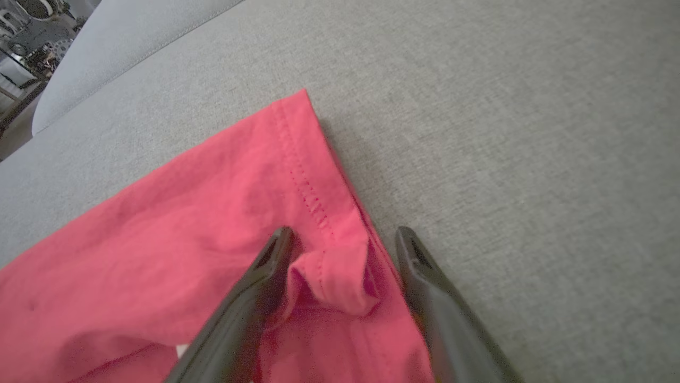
What's the depth of the spot at [100, 217] in this frame, in centimeters? A rough figure will do. Leave out the unit. -> 12
distance camera the spot at [248, 365]
Answer in centimeters. A rough figure will do. Leave out the unit. -> 7
Does the spot at [183, 335] appear closer to the camera than the spot at [117, 209] in this picture? -> yep
What depth would a depth sensor at the camera report for the spot at [316, 77], in centimeters? A rough figure will do. Leave out the unit. -> 15
distance camera the spot at [439, 296]
Answer in centimeters. A rough figure will do. Leave out the unit. -> 7
Is the spot at [523, 192] nearer than 19 cm to the camera or not? -> yep
